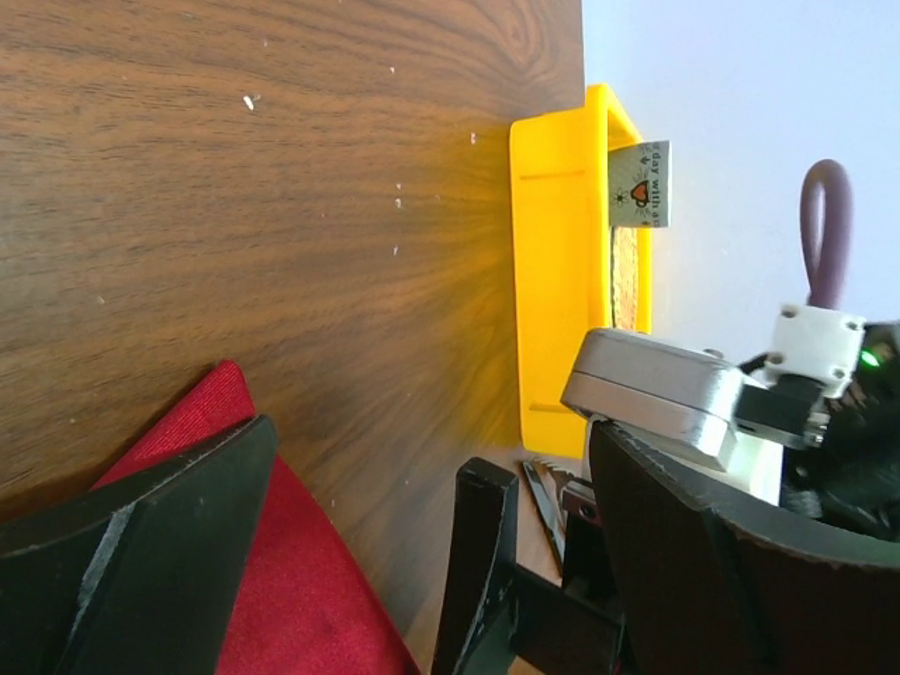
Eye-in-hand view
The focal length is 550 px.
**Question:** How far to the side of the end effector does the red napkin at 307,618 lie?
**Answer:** left: 3.9 cm

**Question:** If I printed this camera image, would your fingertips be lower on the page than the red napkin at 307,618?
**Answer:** no

